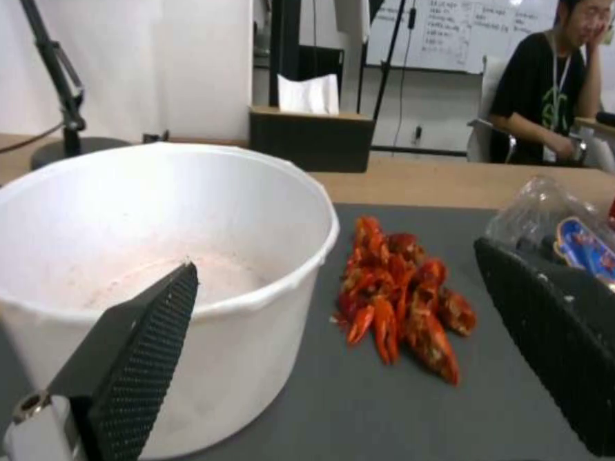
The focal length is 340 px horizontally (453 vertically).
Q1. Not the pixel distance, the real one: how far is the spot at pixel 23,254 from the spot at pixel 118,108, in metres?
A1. 0.502 metres

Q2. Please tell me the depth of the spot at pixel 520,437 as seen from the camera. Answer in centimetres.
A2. 22.7 centimetres

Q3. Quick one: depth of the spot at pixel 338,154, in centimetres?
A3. 62.6 centimetres

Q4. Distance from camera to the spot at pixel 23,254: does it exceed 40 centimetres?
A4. no

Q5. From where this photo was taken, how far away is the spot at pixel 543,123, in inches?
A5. 68.6 inches

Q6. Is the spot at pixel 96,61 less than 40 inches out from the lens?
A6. yes

